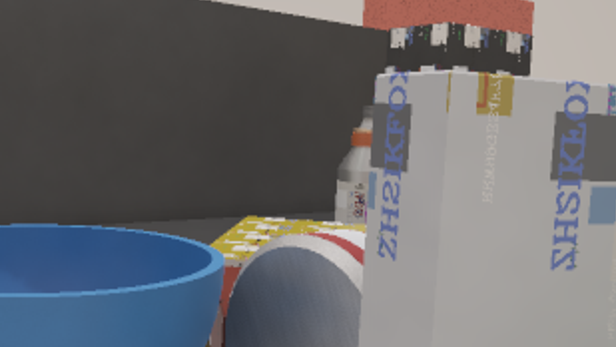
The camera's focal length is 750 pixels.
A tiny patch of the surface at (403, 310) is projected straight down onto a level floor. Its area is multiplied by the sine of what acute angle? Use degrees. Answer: approximately 0°
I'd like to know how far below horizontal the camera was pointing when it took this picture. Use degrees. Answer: approximately 4°
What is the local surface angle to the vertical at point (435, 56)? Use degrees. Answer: approximately 0°
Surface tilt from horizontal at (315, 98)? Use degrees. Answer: approximately 90°
